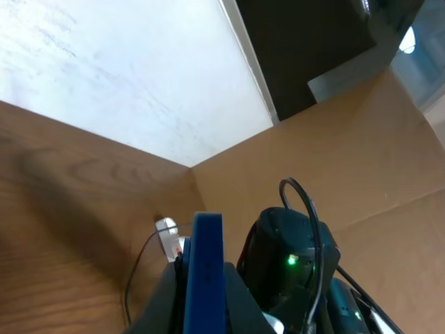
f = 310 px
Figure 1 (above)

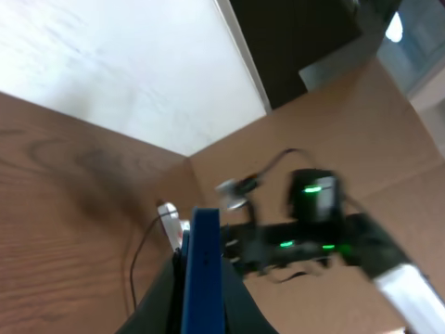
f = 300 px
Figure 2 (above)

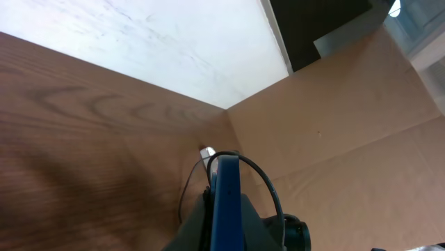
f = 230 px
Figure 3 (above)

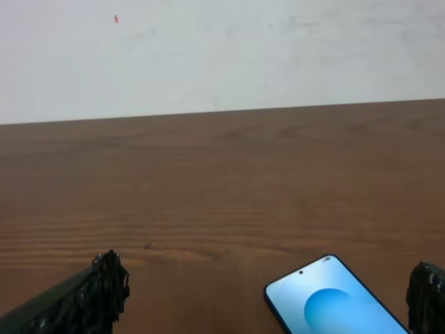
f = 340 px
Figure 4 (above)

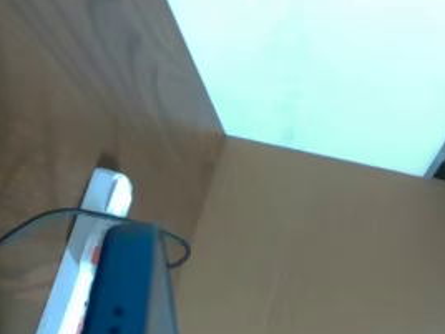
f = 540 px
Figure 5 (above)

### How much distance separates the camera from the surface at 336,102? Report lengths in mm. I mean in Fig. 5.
That's 752 mm.

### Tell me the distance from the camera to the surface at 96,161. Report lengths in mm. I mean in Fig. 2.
The depth is 616 mm.

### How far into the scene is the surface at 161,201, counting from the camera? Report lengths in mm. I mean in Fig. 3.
Roughly 477 mm.

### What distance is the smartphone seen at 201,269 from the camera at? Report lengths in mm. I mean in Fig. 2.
The smartphone seen at 201,269 sits about 74 mm away.

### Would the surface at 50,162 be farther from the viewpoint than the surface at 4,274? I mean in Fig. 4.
yep

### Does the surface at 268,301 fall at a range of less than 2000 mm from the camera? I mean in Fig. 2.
yep

